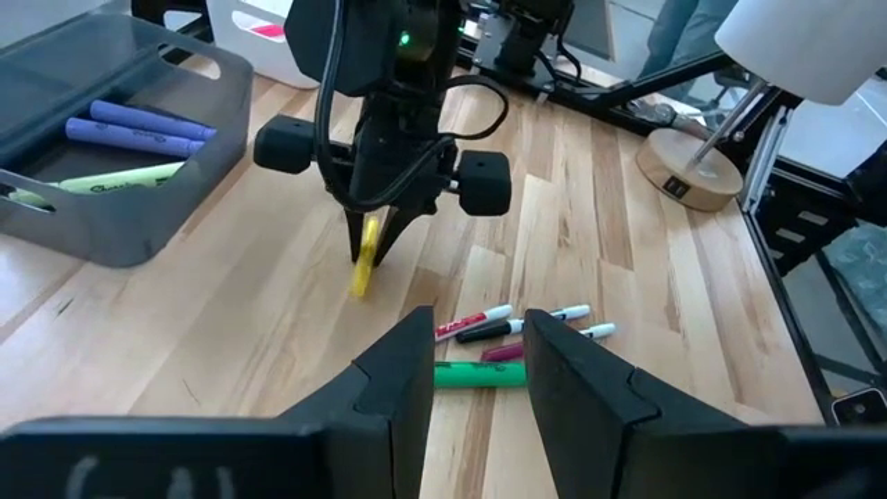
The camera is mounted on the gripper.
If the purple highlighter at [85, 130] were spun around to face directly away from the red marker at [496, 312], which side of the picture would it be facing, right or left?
left
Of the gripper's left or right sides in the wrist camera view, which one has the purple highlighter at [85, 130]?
left
